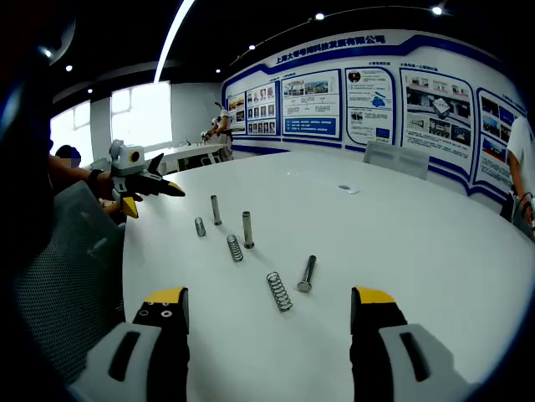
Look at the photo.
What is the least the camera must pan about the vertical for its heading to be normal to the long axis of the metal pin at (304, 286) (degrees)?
65 degrees.
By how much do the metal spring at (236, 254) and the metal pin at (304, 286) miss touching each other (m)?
0.090 metres.
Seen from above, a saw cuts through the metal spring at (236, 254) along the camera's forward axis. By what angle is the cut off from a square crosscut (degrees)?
66 degrees.
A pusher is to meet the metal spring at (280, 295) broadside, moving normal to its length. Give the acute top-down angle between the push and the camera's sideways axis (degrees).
14 degrees.
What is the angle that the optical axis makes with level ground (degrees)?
23 degrees.
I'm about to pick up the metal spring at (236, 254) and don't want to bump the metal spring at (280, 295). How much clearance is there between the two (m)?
0.050 metres.
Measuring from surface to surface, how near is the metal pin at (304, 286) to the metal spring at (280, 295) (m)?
0.015 metres.
